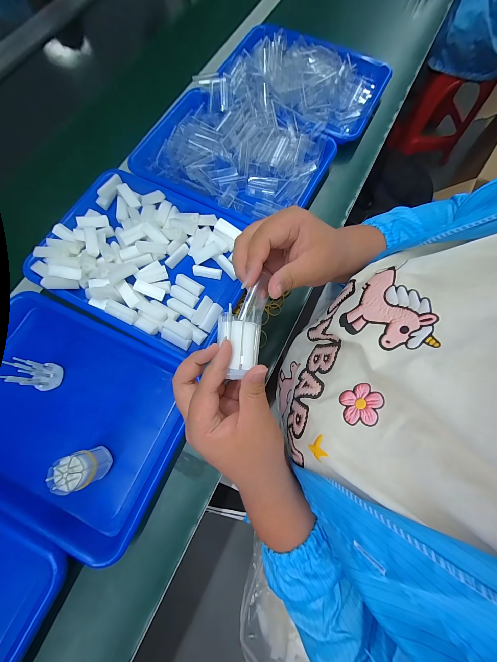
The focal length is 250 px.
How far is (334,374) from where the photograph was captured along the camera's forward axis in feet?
0.77

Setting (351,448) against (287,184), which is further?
(287,184)

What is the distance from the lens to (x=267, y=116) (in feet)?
1.47

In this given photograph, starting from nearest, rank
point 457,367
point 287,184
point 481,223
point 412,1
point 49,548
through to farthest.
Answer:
point 457,367 → point 481,223 → point 49,548 → point 287,184 → point 412,1

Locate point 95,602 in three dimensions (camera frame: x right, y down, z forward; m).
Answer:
(-0.202, 0.359, 0.324)

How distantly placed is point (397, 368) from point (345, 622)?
234 millimetres

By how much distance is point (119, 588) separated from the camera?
32.9 cm

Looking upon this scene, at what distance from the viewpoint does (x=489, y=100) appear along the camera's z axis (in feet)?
3.42

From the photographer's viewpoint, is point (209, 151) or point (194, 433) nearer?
point (194, 433)

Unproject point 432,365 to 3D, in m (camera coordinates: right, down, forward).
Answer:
(0.124, 0.024, 0.166)

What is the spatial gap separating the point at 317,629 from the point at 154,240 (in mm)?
498

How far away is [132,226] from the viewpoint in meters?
0.40

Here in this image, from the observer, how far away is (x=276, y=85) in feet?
1.55

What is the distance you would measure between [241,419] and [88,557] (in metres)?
0.27

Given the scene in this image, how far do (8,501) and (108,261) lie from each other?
13.38 inches

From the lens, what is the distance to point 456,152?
4.312ft

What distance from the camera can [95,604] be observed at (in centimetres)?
32.3

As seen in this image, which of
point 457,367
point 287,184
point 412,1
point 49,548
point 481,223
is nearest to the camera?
point 457,367

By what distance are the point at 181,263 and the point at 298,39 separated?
0.54 metres

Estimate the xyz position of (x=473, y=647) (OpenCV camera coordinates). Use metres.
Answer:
(0.102, 0.144, 0.111)

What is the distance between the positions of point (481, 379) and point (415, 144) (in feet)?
5.90

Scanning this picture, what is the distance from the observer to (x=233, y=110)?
46.5 centimetres

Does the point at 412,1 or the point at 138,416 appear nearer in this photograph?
the point at 138,416
